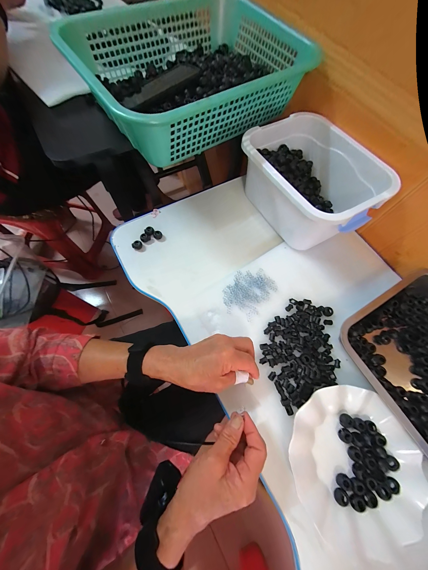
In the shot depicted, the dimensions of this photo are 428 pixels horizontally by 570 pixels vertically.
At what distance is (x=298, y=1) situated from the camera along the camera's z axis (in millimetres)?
498

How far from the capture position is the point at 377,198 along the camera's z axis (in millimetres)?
323

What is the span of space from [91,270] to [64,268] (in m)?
0.114

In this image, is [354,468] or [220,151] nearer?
[354,468]

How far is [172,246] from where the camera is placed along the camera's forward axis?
422mm

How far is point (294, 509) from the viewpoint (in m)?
0.277

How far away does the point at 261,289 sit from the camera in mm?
381

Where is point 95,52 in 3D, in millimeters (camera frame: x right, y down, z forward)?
(-217, -429, 375)

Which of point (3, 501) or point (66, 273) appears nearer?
point (3, 501)

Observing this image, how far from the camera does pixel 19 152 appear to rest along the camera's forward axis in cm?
60.3

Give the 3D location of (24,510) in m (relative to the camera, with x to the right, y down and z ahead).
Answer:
(-0.186, 0.222, 0.201)

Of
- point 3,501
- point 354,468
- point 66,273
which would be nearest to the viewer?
point 3,501

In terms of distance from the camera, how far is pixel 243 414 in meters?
0.276

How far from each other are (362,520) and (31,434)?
434mm

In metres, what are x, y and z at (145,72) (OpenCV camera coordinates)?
(-0.142, -0.442, 0.424)

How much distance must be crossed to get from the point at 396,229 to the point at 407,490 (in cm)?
41.5

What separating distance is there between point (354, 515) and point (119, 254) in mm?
546

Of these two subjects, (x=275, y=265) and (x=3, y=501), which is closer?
(x=3, y=501)

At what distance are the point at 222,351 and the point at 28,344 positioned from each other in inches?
10.10

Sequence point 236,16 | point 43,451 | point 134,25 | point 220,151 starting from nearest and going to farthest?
point 43,451
point 134,25
point 236,16
point 220,151

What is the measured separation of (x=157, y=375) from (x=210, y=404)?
21.8 cm

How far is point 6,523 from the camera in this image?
186 mm

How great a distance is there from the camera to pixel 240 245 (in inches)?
17.01
